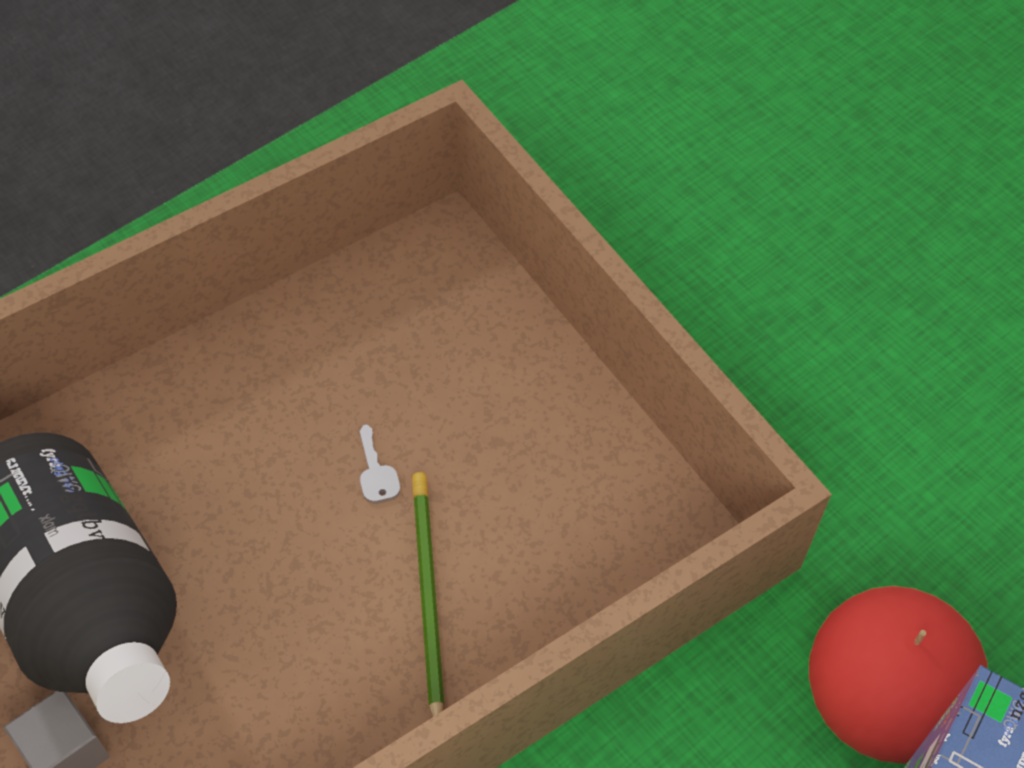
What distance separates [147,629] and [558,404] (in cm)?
24.9

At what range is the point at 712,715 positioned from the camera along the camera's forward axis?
669mm

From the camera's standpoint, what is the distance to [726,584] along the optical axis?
25.75 inches

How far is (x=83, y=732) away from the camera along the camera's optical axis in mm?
627

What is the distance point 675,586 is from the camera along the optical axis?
2.038ft

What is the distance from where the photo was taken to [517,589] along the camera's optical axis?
698 millimetres

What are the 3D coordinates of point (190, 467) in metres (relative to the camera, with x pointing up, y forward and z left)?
(-0.042, 0.731, 0.161)

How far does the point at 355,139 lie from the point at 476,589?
24.0cm

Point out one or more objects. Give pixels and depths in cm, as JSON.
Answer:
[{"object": "pencil", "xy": [428, 594], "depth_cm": 68.8}, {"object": "bottle", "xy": [79, 580], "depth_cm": 59.2}]

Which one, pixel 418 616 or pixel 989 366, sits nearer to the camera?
pixel 418 616

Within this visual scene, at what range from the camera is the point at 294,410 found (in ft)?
2.46

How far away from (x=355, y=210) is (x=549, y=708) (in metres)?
0.30

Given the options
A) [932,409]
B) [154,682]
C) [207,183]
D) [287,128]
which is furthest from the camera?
[287,128]

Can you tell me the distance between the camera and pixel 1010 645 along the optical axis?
27.13 inches

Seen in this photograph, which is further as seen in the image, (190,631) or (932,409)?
(932,409)

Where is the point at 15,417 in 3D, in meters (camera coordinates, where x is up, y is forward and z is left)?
(-0.017, 0.746, 0.253)

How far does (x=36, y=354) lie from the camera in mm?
724

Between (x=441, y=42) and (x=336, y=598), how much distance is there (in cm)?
119.7
